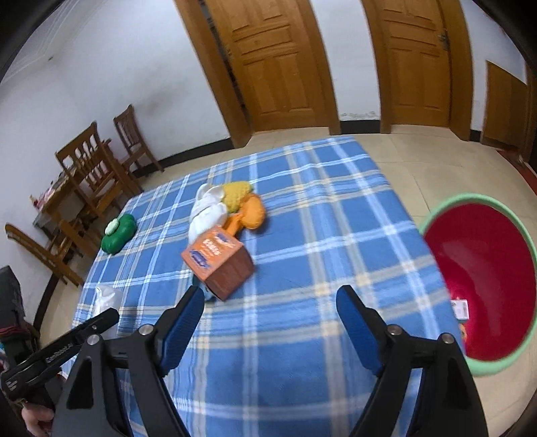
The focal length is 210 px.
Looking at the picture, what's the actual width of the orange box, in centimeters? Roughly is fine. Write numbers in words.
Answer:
six centimetres
